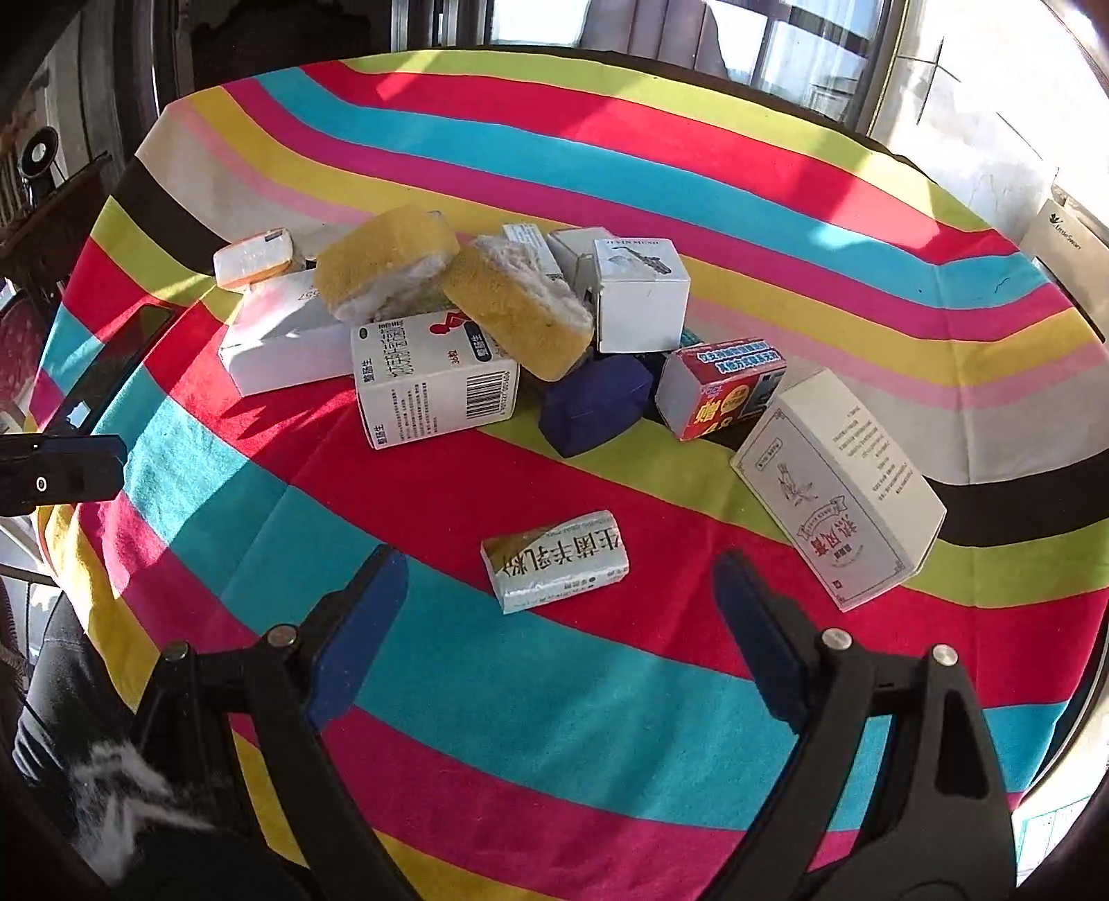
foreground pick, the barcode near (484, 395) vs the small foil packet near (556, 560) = small foil packet
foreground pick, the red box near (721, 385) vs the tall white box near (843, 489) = tall white box
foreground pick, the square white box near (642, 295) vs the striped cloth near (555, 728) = striped cloth
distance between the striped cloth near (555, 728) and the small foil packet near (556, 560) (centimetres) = 6.2
